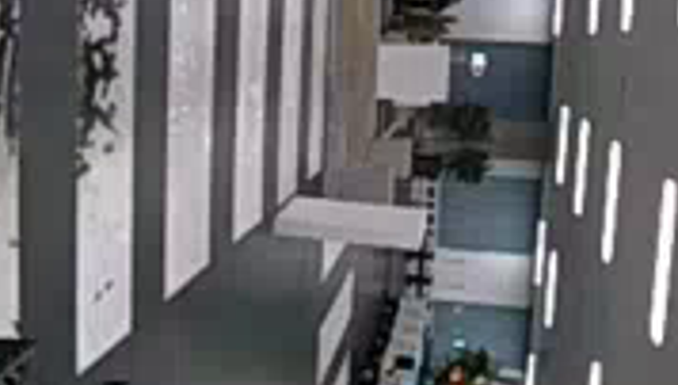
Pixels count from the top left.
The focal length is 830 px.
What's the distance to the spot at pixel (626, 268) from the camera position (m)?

7.60 metres

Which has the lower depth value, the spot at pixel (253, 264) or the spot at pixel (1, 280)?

the spot at pixel (1, 280)

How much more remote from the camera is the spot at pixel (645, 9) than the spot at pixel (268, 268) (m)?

2.50 metres

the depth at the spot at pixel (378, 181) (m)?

7.75 metres

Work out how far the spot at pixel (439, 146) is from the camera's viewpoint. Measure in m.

14.42 metres

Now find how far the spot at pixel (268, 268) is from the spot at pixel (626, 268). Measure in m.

4.02 metres

